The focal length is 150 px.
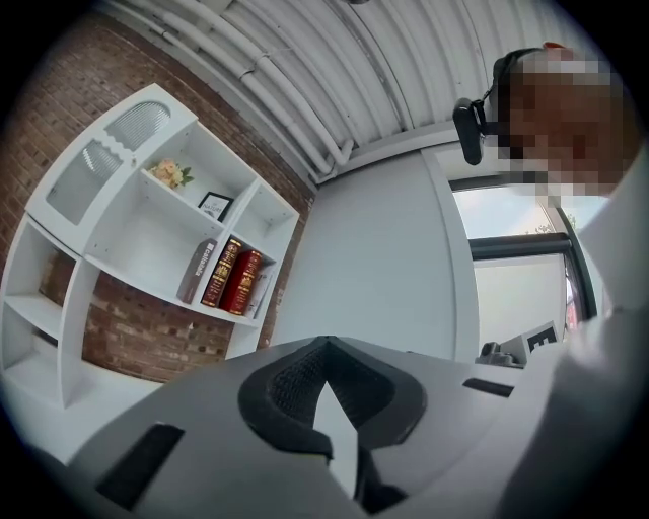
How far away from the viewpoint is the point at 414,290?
2.130 feet

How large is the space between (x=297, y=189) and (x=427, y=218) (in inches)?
43.30

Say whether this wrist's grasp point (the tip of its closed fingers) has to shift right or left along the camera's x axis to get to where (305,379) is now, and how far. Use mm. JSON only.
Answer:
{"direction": "left", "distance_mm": 20}

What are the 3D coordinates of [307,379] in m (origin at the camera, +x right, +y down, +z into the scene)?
(-0.011, 0.076, 0.082)

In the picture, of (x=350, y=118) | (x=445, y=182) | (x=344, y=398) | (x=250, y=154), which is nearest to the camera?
(x=344, y=398)

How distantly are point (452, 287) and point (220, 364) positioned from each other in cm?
79.2

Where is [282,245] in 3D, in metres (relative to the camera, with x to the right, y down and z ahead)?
(-0.220, -0.072, 0.779)

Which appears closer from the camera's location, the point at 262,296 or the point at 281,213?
the point at 262,296

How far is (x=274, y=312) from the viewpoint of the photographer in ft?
3.371

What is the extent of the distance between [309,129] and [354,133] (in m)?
0.423

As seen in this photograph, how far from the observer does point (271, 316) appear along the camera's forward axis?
100.1 cm

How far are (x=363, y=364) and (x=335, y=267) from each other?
2.958 feet

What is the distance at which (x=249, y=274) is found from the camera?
23.10 inches

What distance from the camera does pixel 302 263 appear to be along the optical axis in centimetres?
115.5

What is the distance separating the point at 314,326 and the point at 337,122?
1.714 metres

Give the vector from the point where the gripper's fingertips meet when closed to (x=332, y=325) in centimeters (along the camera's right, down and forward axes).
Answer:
(3.3, 30.9, 68.2)

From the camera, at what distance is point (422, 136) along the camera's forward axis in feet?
2.941

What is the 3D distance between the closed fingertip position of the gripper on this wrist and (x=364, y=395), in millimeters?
51

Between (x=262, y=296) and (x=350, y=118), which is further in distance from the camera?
(x=350, y=118)

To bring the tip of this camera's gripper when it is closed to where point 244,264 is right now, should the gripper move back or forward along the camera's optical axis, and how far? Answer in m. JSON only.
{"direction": "forward", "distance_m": 0.479}

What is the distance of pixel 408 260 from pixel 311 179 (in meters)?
1.264

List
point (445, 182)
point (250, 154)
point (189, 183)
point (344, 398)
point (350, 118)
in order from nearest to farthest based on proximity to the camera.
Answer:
1. point (344, 398)
2. point (189, 183)
3. point (445, 182)
4. point (250, 154)
5. point (350, 118)

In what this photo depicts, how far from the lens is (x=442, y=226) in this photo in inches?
27.22

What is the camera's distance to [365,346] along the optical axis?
0.301ft

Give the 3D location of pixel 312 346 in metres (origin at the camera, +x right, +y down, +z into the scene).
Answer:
(-0.008, 0.058, 0.094)

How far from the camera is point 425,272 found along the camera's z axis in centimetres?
65.6

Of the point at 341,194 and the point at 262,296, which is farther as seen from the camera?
the point at 341,194
